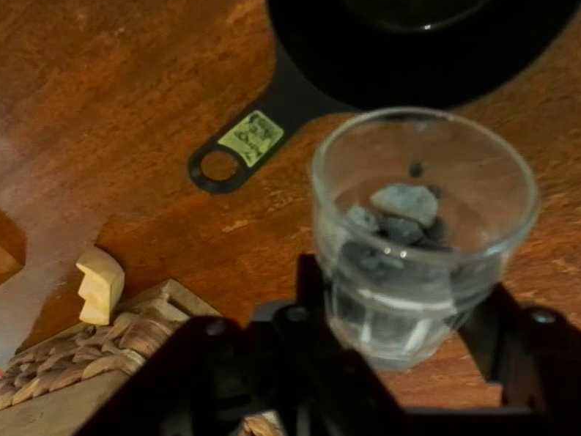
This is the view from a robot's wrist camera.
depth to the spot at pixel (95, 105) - 26 cm
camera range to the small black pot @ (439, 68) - 18 cm
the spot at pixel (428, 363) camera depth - 36 cm
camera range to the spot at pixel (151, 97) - 25 cm
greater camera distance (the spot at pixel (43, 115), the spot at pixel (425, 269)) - the spot at pixel (43, 115)
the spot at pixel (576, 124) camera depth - 21 cm
